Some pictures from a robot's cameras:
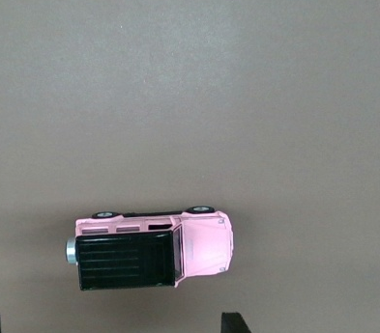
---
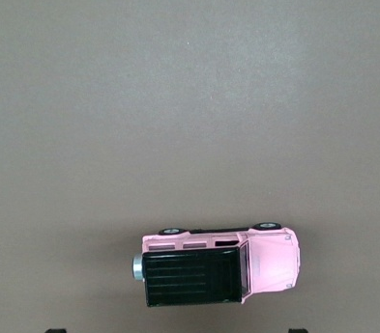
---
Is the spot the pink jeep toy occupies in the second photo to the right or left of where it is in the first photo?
right
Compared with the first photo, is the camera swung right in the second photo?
no
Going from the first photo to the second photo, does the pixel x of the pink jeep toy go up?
yes
